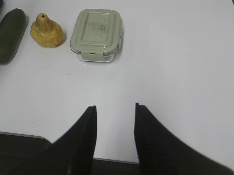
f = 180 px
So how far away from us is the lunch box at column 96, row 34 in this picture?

About 39.3 centimeters.

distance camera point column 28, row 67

41.5 centimeters, roughly.

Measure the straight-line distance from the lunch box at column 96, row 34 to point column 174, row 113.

About 23.2 centimeters apart.

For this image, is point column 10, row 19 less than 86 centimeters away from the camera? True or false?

True

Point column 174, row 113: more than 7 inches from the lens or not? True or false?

True

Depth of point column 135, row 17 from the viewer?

About 51.3 centimeters.

